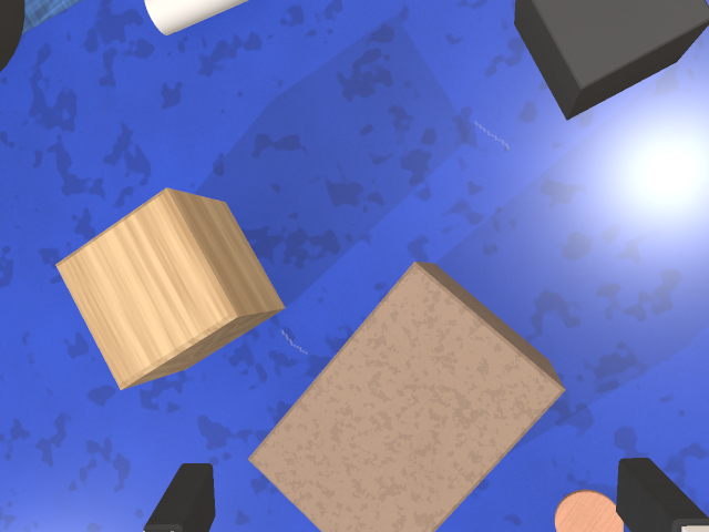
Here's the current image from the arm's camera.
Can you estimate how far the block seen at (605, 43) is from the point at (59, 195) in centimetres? 18.1 cm
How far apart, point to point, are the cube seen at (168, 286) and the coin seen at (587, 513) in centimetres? 13.3 cm
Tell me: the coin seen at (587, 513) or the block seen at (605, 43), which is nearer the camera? the block
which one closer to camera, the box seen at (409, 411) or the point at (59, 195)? the box seen at (409, 411)
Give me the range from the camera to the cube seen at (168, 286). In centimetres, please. 16.6 cm
